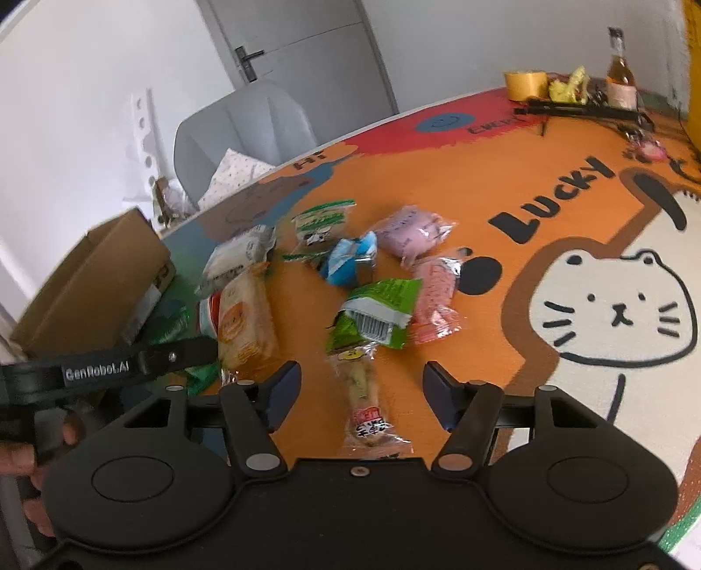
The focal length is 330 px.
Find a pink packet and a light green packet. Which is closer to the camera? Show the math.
Pink packet: at (410, 232), depth ≈ 22.2 cm
Light green packet: at (378, 311), depth ≈ 17.5 cm
Compare the depths: 17.5 < 22.2
Closer: light green packet
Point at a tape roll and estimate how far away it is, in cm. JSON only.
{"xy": [522, 83], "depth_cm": 41.1}
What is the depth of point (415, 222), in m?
0.23
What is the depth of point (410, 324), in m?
0.17
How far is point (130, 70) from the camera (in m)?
1.16
